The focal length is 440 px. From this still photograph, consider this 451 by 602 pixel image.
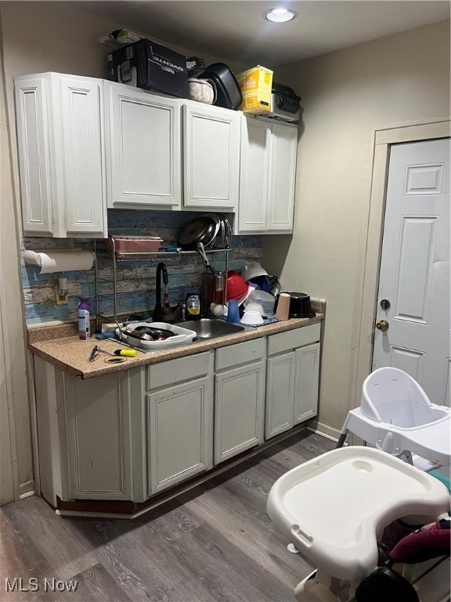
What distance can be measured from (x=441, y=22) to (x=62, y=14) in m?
2.01

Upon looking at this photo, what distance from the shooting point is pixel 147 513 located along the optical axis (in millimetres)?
2402

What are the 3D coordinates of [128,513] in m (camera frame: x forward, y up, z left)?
(2.35, -1.12, 0.52)

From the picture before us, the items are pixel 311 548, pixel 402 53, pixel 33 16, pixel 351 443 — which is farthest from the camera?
pixel 351 443

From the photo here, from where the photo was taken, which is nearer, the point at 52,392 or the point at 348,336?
the point at 52,392

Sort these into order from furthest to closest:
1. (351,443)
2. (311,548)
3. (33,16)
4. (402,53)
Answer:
(351,443) > (402,53) > (33,16) > (311,548)

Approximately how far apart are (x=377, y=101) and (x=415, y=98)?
241 millimetres

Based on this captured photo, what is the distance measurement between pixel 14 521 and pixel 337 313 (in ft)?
7.57

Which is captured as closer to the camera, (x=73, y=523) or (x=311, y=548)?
(x=311, y=548)

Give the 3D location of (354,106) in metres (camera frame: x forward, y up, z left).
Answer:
(2.86, 1.25, -0.83)

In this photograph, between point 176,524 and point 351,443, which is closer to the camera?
point 176,524

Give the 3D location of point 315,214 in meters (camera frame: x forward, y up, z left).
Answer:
(3.17, 0.62, -0.64)

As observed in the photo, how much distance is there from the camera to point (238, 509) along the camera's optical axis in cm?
245

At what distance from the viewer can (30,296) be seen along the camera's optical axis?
2365mm

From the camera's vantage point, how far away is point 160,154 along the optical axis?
2451 mm

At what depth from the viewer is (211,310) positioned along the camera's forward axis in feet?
9.98

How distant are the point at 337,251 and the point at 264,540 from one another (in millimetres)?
1848

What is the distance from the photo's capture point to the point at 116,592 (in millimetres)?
1888

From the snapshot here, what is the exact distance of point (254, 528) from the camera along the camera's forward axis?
2.30 metres

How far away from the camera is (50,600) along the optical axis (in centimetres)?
184

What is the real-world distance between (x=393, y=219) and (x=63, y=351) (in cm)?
208

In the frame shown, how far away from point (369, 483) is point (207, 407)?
1383 mm

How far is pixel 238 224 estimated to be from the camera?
2.92m
